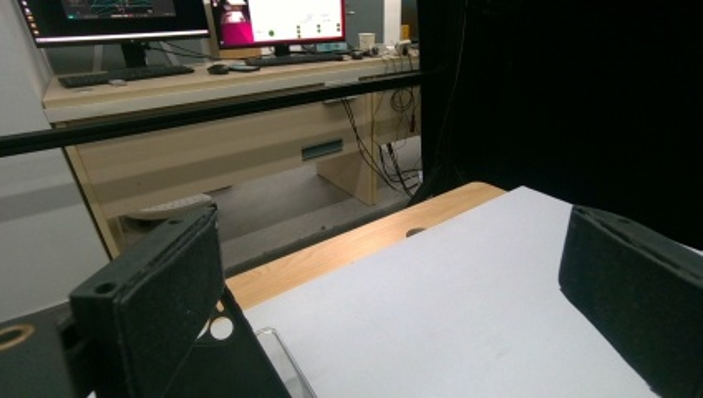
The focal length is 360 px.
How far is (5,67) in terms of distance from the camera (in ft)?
3.149

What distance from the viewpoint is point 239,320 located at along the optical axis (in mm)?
295

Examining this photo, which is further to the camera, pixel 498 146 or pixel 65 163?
pixel 498 146

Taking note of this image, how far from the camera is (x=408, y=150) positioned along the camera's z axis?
2283 mm

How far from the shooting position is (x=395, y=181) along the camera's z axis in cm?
213.6

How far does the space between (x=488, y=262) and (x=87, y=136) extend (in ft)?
3.110

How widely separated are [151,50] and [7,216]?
1.039 meters

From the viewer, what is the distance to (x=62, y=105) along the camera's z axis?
1.052 metres

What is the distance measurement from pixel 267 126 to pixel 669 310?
4.933ft

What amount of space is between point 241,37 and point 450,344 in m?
1.668

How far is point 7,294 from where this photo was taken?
45.27 inches

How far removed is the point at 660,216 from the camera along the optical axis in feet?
3.473

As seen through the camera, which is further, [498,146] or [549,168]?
[498,146]

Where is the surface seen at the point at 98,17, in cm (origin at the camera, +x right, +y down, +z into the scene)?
(-96.3, -68.8, 135.0)

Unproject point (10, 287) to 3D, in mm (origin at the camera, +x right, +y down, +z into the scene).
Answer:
(-1098, 285, 1147)

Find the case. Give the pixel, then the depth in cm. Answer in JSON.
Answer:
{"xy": [249, 375], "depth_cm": 28.4}

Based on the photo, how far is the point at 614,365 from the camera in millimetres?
344

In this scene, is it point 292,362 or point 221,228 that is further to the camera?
point 221,228
